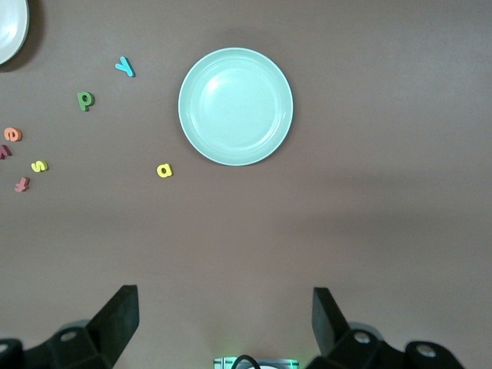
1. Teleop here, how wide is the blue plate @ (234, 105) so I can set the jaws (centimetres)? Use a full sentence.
The blue plate @ (234, 105) is roughly 20 cm across.
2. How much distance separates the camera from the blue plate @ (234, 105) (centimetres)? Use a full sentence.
The camera sees the blue plate @ (234, 105) at a depth of 53 cm.
